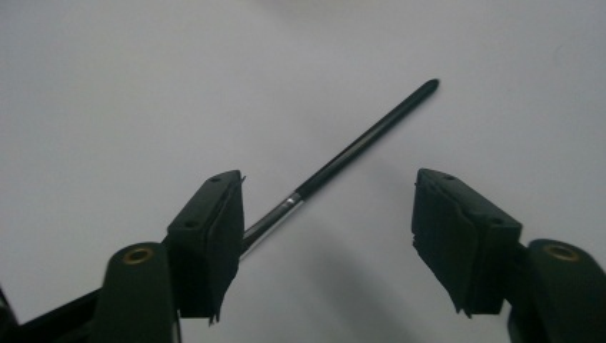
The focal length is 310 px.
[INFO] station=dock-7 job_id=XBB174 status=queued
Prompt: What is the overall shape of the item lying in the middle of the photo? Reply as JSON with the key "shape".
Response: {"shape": "long, thin and straight"}

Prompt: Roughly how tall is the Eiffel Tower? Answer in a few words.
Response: About 330 metres

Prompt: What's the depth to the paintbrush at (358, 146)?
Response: 16.7 cm.

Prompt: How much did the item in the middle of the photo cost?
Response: Can't tell from the photo.

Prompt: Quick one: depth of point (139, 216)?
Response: 16.0 cm.

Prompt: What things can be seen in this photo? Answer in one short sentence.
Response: A dark stick-like item with a silver band and two black gripper fingers are seen over a pale surface.

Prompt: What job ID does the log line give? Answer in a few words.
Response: XBB174

